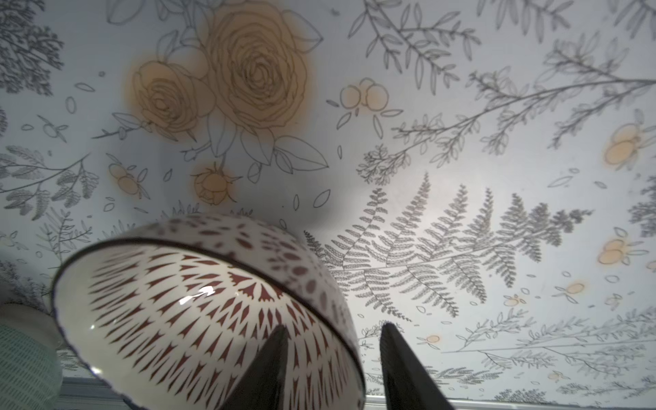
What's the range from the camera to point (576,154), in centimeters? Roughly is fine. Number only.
10
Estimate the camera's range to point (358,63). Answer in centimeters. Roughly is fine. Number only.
9
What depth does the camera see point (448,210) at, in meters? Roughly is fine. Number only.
0.11
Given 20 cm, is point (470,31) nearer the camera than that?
yep
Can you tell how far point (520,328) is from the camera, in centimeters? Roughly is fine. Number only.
15
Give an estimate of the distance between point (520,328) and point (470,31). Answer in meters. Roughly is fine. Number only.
0.17
